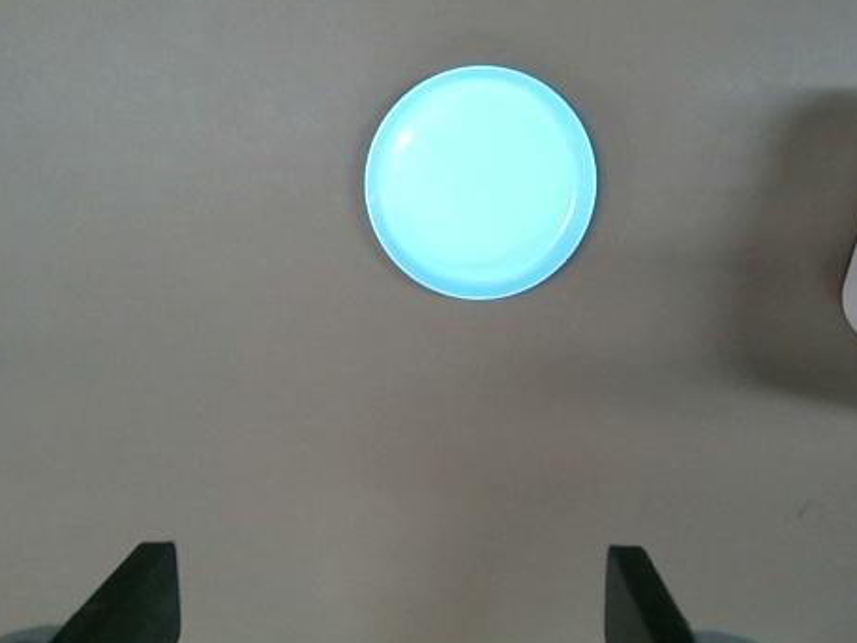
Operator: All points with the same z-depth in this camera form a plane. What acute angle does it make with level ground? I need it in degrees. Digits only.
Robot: 12
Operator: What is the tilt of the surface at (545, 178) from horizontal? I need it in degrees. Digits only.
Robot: 4
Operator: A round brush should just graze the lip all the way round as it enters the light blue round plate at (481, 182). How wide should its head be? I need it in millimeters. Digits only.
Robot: 168
